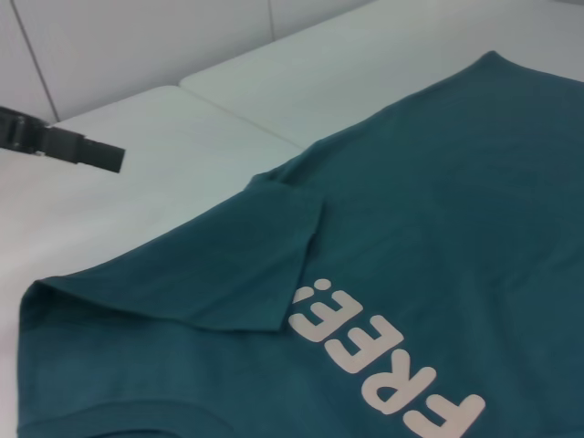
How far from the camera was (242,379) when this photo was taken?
1.303 feet

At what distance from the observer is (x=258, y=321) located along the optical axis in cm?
44.0

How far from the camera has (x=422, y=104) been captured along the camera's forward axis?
71.0 cm

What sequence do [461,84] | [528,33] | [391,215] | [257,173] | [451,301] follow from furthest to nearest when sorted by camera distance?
[528,33] > [461,84] > [257,173] > [391,215] > [451,301]

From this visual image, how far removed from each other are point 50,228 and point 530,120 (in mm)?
549

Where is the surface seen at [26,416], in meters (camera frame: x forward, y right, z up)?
(0.388, -0.188, -0.136)

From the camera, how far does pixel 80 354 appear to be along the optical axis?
0.43 meters

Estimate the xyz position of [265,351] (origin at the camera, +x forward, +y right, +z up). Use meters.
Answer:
(0.415, -0.024, -0.097)

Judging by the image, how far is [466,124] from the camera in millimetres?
658

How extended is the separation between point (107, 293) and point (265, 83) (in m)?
0.46

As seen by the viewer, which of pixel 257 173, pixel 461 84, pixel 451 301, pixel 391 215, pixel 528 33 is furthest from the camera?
pixel 528 33

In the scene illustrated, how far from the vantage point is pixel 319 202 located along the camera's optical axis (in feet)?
1.85

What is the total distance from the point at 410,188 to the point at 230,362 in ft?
0.88

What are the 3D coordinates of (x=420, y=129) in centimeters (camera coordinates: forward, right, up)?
(66.0, 14.6, 11.1)

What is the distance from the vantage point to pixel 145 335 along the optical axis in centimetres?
44.0

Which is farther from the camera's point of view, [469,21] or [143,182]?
[469,21]

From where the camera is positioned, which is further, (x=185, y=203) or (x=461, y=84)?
(x=461, y=84)

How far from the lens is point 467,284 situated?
1.470ft

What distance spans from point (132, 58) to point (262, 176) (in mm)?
382

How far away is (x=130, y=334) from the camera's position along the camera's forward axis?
443 mm

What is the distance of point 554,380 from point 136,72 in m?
0.73

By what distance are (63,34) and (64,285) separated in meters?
0.45

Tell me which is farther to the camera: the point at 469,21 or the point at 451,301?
the point at 469,21
